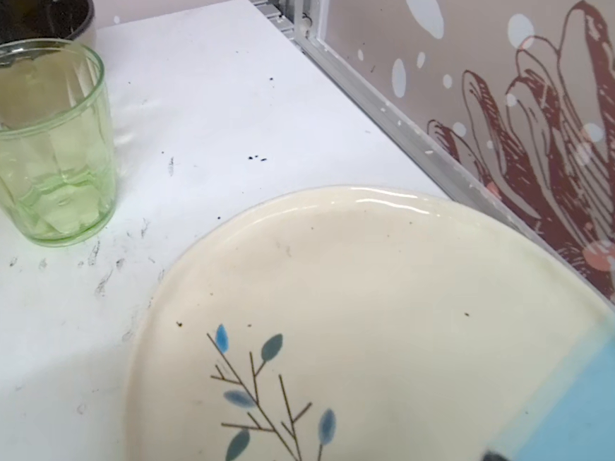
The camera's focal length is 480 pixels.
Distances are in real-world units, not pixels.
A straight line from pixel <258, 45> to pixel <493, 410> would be 30.1 centimetres long.
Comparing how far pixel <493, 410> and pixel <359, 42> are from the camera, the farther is pixel <359, 42>.
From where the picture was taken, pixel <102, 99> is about 20.0 centimetres away.
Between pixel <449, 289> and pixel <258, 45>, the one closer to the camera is pixel <449, 289>.
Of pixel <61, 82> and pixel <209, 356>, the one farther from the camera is pixel <61, 82>.
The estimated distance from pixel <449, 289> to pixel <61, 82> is 22.1 centimetres.
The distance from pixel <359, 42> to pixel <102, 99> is 30.3 centimetres.
